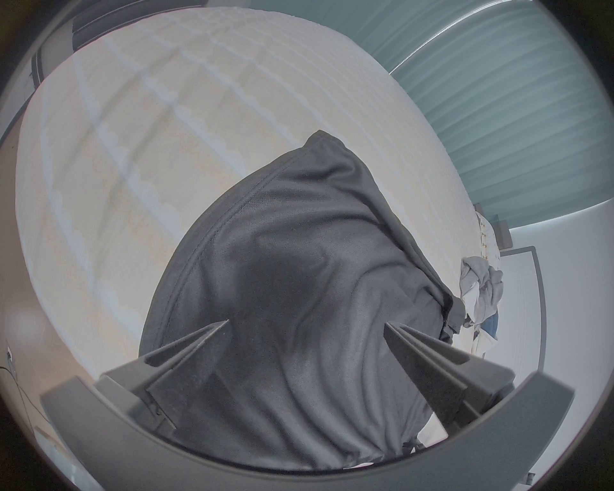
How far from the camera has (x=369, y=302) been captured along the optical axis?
0.571ft

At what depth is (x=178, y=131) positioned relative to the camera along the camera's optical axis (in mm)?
112

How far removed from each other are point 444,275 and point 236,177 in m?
0.46

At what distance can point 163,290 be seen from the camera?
0.296ft

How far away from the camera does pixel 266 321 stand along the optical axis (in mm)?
120

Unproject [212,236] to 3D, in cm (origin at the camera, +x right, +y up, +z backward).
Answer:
(-6.9, 0.7, -11.3)

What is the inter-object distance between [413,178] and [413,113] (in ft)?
1.92

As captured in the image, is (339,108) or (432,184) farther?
(432,184)

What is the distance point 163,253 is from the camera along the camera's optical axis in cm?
9.8

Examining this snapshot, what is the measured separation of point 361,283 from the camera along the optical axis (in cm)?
17.2

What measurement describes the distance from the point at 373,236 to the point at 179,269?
0.20m

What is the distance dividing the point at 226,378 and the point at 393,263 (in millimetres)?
221

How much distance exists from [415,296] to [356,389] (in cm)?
16.4

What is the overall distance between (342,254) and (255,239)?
0.09 m

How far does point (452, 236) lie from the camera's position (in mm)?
407

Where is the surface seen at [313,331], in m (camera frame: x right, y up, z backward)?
(0.007, -0.076, -0.137)

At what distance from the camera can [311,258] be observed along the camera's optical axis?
0.483 ft

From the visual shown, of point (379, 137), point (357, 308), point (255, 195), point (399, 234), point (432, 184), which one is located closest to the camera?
point (255, 195)

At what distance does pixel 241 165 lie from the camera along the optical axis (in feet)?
0.46

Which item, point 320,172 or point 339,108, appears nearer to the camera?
point 320,172

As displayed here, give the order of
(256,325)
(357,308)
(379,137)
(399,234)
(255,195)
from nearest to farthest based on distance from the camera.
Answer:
(256,325)
(255,195)
(357,308)
(399,234)
(379,137)

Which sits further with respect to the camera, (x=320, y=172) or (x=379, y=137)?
(x=379, y=137)

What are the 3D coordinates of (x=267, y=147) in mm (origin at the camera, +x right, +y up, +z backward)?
(-40, 102, -156)
